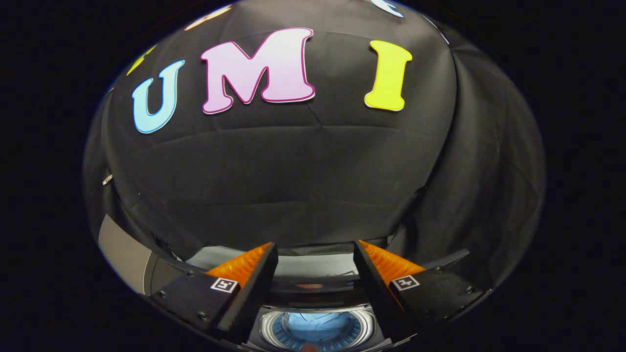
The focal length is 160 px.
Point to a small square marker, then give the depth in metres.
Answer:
(224, 285), 0.060 metres

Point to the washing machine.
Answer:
[313,274]

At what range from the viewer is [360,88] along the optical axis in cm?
39.0

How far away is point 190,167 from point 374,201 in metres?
0.813

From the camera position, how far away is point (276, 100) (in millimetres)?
400

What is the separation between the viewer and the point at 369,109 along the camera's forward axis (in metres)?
0.436

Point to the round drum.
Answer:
(317, 328)

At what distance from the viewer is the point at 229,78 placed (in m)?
0.325

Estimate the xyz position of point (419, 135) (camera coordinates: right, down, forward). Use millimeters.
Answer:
(393, -206, 500)

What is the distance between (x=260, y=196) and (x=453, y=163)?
0.832m

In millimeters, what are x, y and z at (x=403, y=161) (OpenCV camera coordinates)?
(348, -96, 572)

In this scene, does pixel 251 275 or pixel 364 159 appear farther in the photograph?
pixel 364 159

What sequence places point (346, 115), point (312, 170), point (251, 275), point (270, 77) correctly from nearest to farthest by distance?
1. point (251, 275)
2. point (270, 77)
3. point (346, 115)
4. point (312, 170)

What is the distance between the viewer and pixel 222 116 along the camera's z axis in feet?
1.321

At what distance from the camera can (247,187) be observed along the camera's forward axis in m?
0.582

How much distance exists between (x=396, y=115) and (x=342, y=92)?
0.205 metres

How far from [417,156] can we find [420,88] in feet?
1.039

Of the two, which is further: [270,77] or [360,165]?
[360,165]

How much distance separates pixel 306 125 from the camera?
0.460m

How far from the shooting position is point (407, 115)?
449 millimetres
